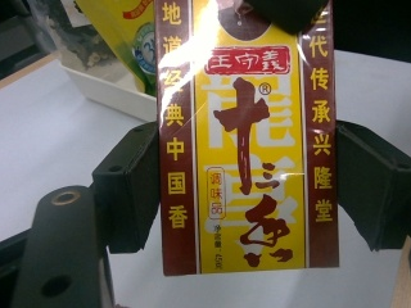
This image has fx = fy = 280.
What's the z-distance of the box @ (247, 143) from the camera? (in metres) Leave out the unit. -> 0.083
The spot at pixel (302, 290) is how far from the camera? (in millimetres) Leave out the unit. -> 171
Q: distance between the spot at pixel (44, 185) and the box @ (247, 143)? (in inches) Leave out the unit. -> 9.9
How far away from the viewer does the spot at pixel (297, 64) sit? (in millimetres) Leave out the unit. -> 84
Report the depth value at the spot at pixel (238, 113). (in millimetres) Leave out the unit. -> 84
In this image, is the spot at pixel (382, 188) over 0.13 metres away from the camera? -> no
